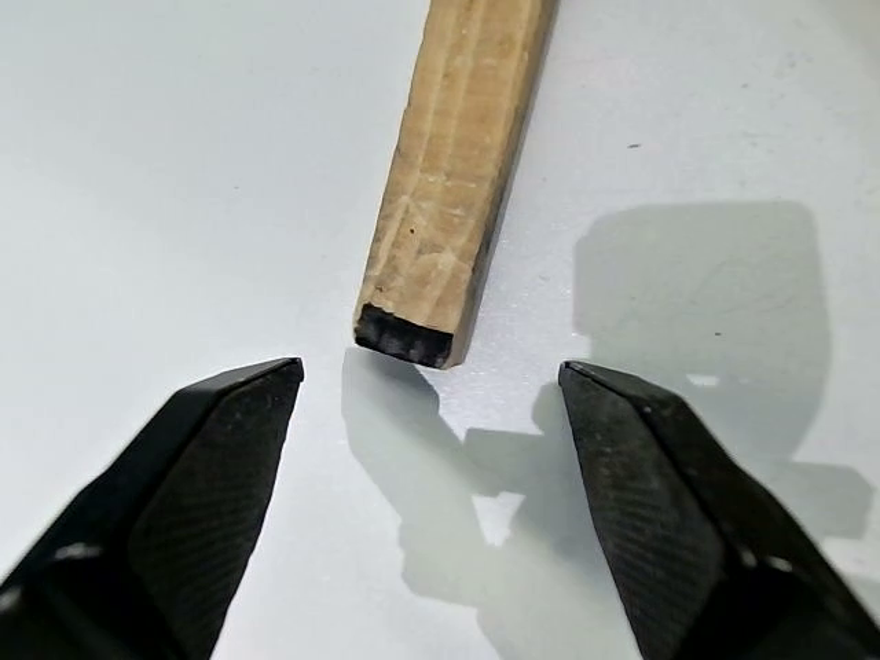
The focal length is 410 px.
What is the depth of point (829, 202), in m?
0.093
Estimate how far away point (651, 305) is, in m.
0.102
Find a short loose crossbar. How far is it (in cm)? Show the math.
Location: (447, 178)
Edge pixels: (392, 158), (509, 188)
Apparent span = sqrt((509 - 392)^2 + (188 - 158)^2) = 121 px
Actual span: about 3.0 cm
Depth = focal length * actual span / apparent span = 410 * 3.0 / 121 = 10.2 cm
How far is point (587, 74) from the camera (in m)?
0.105
